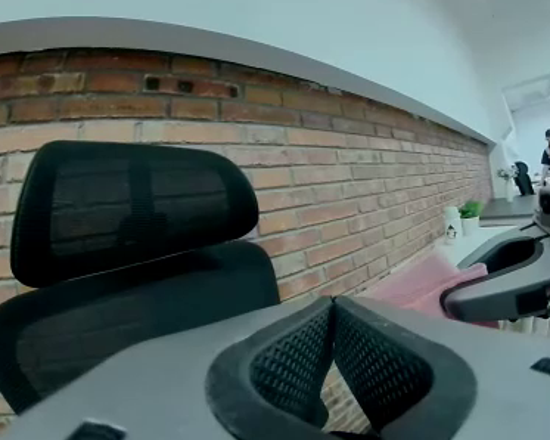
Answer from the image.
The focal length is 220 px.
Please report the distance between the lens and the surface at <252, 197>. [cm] Somewhere near 41.2 cm.
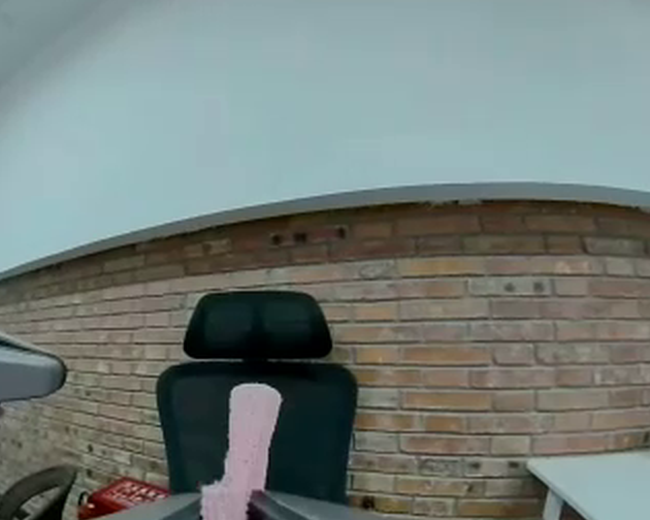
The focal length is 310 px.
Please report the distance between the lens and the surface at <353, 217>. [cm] Somewhere near 97.9 cm.
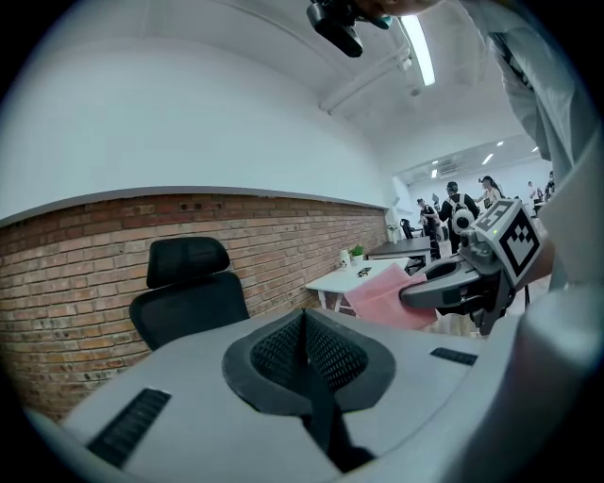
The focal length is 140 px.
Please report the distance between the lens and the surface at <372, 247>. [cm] Somewhere near 217.2 cm.
